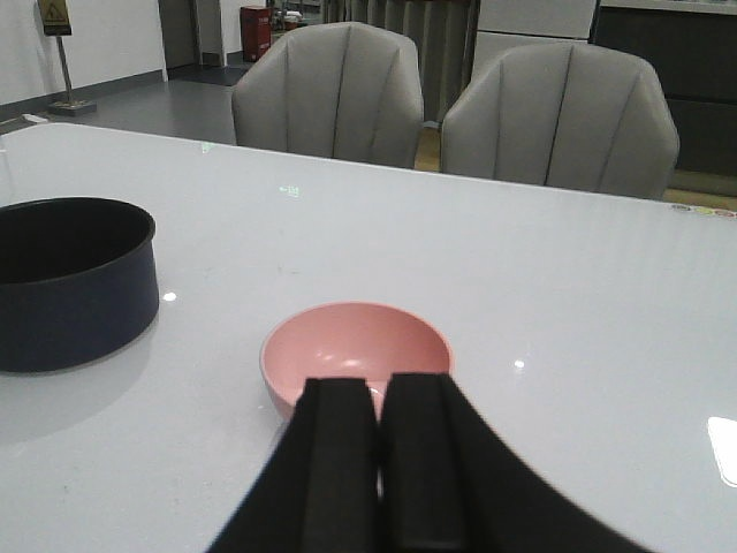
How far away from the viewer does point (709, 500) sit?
36.2 cm
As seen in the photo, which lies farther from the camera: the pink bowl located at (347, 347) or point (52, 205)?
Point (52, 205)
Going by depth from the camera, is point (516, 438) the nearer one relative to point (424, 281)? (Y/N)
Y
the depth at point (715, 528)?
34.4 cm
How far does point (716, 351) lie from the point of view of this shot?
50.6 cm
